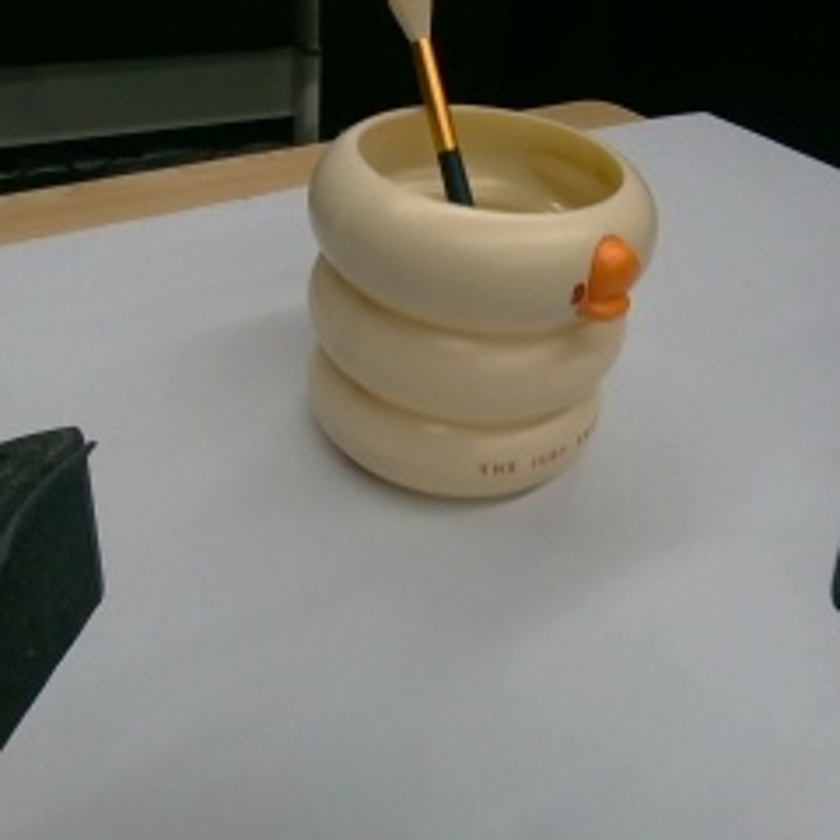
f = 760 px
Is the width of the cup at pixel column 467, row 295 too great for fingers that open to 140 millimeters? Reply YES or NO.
NO.

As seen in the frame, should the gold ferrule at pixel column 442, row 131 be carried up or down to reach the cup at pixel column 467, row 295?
down

